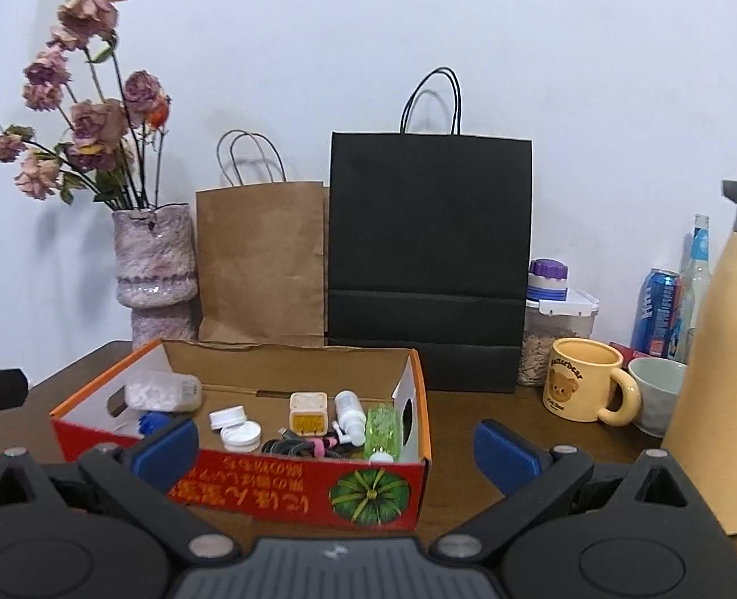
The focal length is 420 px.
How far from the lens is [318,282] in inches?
22.94

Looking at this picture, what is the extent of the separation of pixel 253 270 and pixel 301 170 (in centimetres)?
16.9

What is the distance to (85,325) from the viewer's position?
0.723 m

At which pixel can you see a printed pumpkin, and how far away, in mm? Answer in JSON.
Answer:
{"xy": [368, 498], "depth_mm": 281}

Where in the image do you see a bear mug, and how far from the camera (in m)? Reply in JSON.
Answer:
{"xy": [584, 387], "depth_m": 0.440}

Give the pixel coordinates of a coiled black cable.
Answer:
[294, 446]

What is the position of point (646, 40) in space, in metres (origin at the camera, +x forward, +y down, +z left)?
(0.496, -0.442, -0.478)

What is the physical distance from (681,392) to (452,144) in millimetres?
375

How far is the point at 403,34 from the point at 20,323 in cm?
100.4

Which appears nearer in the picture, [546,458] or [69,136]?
[546,458]

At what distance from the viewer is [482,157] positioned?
481mm

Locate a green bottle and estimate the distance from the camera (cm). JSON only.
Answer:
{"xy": [382, 429], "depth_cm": 38.4}

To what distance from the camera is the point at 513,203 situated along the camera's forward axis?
1.590 feet

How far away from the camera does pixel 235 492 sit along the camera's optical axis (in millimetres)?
287

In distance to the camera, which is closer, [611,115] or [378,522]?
[378,522]

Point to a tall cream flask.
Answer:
(729, 344)

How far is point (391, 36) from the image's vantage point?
549 millimetres

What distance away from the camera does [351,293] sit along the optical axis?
0.534 metres

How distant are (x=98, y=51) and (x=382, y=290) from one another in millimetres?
700

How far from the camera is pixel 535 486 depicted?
0.073 metres

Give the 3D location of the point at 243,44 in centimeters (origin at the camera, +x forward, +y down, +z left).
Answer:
(56.8, -41.4, 19.2)

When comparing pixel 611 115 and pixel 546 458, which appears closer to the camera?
pixel 546 458
